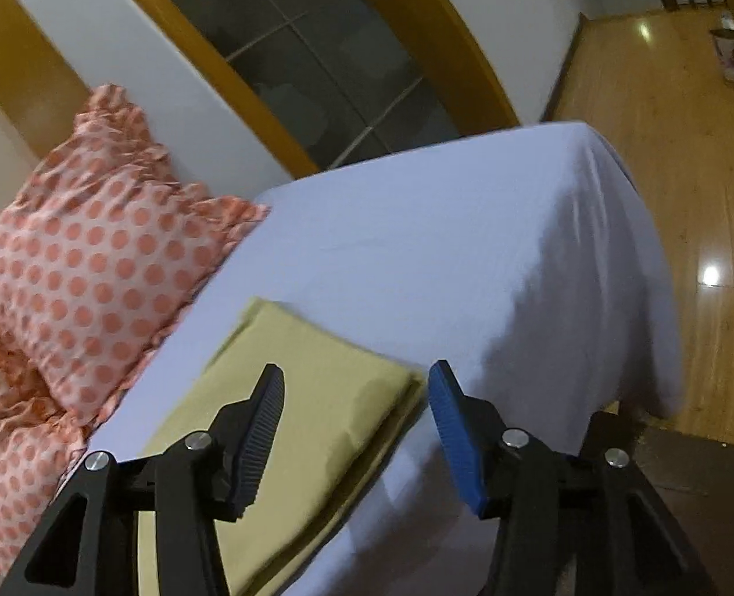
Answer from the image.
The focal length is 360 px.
(1) The sheet at 473,234 is how far from the camera in meters? Answer in a sentence. It may not be in the frame, in which case answer "N/A".
Solution: Its depth is about 0.182 metres.
